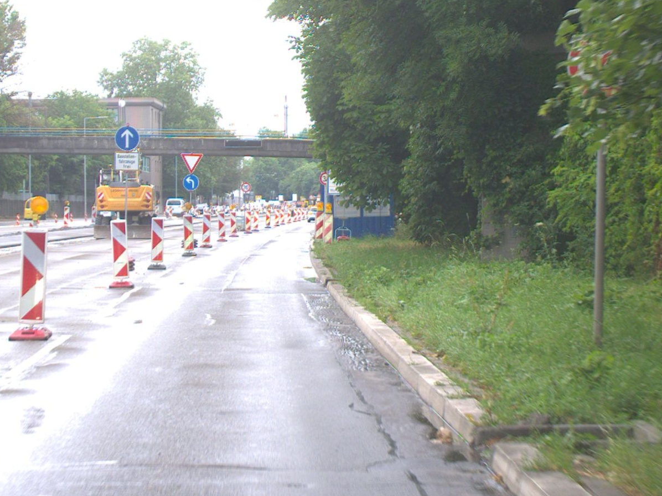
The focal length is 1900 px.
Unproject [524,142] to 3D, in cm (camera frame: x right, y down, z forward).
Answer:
(340, -184, 3347)

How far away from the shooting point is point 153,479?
10429 millimetres

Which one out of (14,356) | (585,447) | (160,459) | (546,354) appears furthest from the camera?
(14,356)

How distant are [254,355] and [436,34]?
655 inches

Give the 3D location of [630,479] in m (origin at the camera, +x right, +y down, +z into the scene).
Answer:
(1.47, 1.14, 9.44)

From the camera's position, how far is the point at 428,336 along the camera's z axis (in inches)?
783

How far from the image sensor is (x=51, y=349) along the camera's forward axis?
63.4ft

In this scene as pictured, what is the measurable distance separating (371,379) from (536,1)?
17.7 meters

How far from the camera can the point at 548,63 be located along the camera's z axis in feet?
111

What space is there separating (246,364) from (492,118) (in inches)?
634

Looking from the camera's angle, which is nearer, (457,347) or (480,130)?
(457,347)

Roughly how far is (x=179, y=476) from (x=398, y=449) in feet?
5.92

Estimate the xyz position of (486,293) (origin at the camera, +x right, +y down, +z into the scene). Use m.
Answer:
(1.79, 0.52, 22.00)

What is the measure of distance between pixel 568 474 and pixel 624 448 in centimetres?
44

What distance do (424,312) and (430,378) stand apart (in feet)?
21.8

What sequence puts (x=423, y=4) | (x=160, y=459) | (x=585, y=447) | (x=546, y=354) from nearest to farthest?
(x=585, y=447)
(x=160, y=459)
(x=546, y=354)
(x=423, y=4)

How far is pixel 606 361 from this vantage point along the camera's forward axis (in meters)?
13.1

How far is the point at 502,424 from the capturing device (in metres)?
12.1

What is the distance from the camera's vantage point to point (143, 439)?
40.1 ft

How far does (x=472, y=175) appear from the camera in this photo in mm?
41583

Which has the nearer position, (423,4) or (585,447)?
(585,447)

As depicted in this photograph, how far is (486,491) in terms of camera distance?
10.3m

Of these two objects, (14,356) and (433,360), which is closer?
(433,360)
